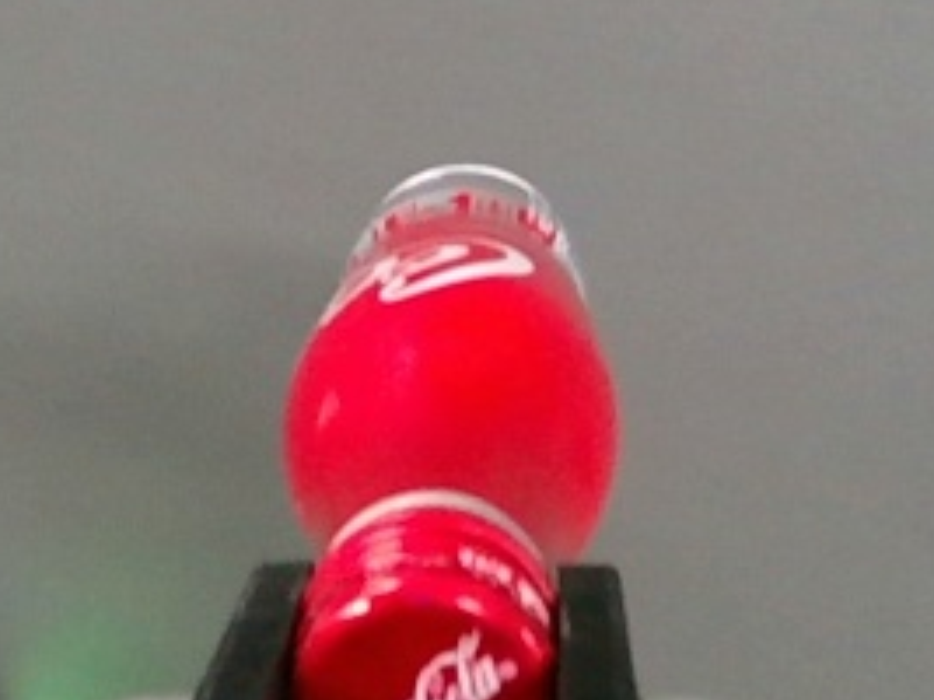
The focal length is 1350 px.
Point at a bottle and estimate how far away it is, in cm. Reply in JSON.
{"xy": [453, 418], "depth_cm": 17.8}
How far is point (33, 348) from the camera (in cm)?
57.8
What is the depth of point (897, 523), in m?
0.60
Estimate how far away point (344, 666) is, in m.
0.13
